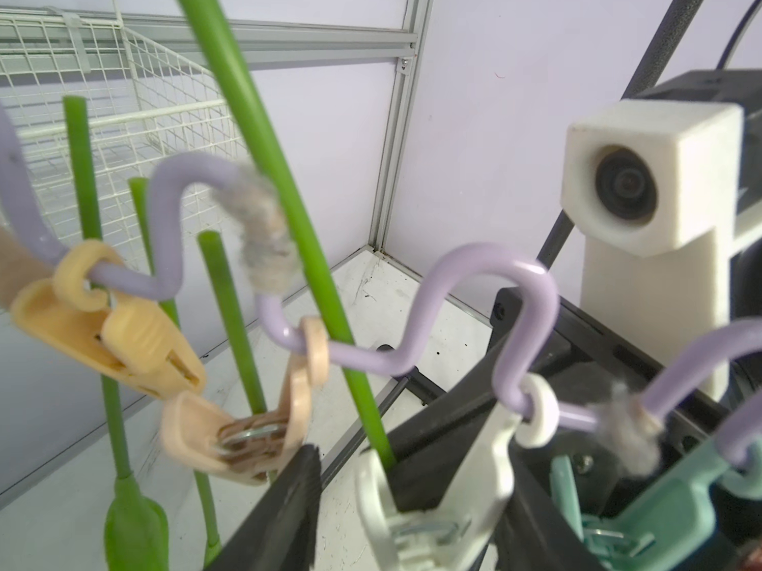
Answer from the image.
Input: Vertically, in the gripper's view, how far is the green stem seen at (x=249, y=122) from the jaws' center line? Roughly is fine.
Output: up: 8 cm
Input: does the gripper need to shift left to line up with the green stem seen at (x=249, y=122)
Write 1 for yes and 0 for no.
Output: 1
